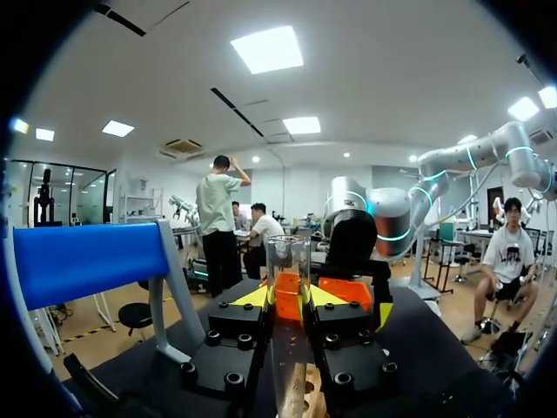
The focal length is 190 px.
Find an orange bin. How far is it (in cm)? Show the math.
Position in the image: (287, 282)
Edges: (275, 296), (298, 295)
Size in the image = √((298 − 275)² + (296 − 295)²) = 23 px
True size ≈ 1.3 cm
Depth = focal length × true size / size in the image = 190 × 1.3 / 23 = 10.7 cm
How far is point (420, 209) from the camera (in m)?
0.428
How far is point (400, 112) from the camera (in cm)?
217.9
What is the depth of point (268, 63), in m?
1.377
